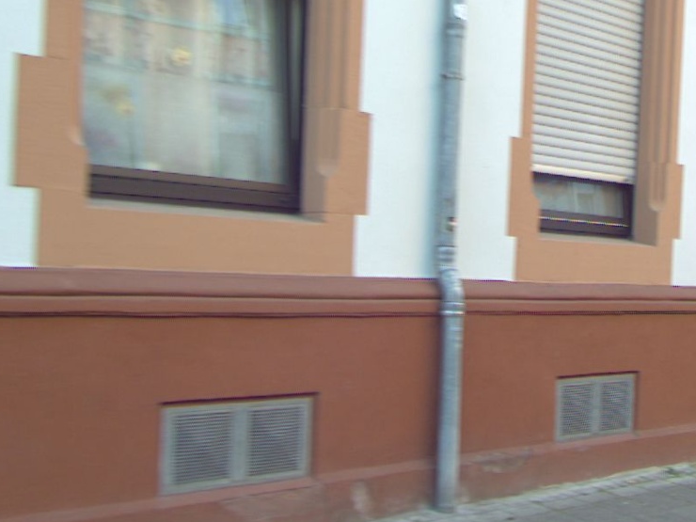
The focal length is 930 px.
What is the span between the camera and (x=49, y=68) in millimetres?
3797

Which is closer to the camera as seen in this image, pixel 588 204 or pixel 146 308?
pixel 146 308

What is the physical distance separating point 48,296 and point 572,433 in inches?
134

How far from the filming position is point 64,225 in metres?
3.84

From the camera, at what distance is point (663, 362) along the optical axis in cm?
630

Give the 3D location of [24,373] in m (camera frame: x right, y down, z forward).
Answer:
(-1.26, 0.43, 3.66)

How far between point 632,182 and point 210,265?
11.1 feet

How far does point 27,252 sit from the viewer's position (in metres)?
3.80

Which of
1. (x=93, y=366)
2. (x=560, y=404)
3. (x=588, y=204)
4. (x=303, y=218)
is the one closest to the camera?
(x=93, y=366)

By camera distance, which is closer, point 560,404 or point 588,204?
point 560,404

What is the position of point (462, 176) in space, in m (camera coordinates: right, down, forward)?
(0.64, -0.46, 5.18)

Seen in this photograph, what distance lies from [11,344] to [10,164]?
0.67 metres

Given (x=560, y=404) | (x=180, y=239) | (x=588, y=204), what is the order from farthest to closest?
1. (x=588, y=204)
2. (x=560, y=404)
3. (x=180, y=239)

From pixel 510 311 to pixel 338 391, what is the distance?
1266 millimetres

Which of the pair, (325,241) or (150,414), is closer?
(150,414)

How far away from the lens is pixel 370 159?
4780 millimetres

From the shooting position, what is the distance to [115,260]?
3.99m

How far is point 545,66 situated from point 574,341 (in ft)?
5.55

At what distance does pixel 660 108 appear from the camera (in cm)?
627

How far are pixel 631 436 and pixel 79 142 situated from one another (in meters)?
3.93

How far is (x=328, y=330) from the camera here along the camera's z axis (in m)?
4.53

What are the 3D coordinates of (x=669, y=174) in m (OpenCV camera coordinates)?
(2.23, -0.58, 6.36)

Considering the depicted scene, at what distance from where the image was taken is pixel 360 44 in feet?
15.5
